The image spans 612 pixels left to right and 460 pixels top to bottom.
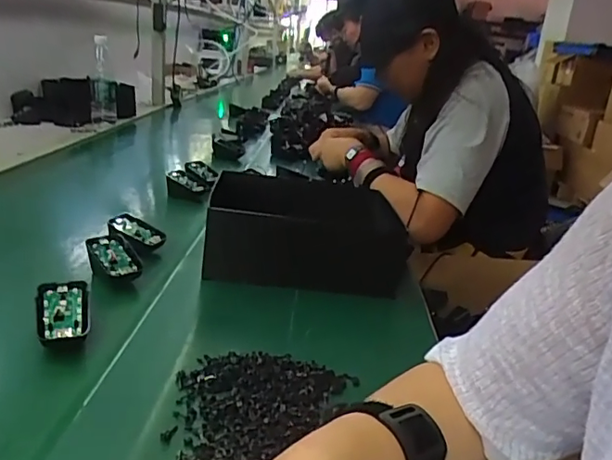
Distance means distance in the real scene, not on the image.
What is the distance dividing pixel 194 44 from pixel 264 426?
6.738 feet

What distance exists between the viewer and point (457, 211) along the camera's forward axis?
2.835 feet

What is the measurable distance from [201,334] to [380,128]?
65.20 inches

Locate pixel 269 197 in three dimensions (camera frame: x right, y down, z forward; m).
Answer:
(-0.048, -0.043, 0.702)

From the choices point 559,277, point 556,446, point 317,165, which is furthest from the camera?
point 317,165

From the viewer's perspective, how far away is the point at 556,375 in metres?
0.283

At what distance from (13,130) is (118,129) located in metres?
0.226

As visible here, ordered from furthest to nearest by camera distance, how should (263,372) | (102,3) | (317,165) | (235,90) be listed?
(235,90) > (102,3) > (317,165) > (263,372)

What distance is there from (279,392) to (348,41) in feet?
5.282

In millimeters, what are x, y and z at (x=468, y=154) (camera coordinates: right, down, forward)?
(255, -118, 848)

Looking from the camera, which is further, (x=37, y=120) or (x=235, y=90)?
(x=235, y=90)

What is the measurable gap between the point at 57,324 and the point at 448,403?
1.083 feet

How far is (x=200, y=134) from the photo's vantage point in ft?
4.474

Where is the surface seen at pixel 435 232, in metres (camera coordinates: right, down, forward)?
(0.206, 0.004, 0.864)

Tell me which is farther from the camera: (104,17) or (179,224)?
(104,17)

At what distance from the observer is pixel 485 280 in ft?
3.336

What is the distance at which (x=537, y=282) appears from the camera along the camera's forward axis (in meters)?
0.299

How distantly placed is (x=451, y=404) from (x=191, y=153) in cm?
112.6

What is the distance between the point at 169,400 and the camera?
0.418 metres

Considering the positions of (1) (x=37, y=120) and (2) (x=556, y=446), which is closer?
(2) (x=556, y=446)

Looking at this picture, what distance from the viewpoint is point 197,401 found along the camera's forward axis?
416mm

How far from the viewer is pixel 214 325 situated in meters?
0.530

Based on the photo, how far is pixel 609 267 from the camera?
249 mm
